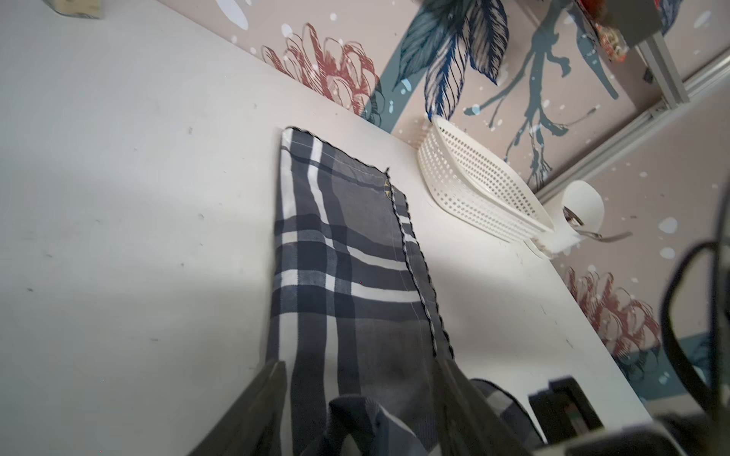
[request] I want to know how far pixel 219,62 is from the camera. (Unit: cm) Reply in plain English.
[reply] The estimated depth of pixel 219,62 from the camera is 38 cm.
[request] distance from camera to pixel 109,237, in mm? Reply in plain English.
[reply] Pixel 109,237 is at a depth of 180 mm.
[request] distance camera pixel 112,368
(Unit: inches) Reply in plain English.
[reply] Pixel 112,368 has a depth from the camera of 6 in.
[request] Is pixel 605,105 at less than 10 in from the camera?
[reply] nope
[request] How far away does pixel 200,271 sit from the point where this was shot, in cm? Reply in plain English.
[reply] The camera is separated from pixel 200,271 by 20 cm.
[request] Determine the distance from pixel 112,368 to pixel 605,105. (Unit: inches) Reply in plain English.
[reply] From pixel 112,368 to pixel 605,105 it is 39 in.
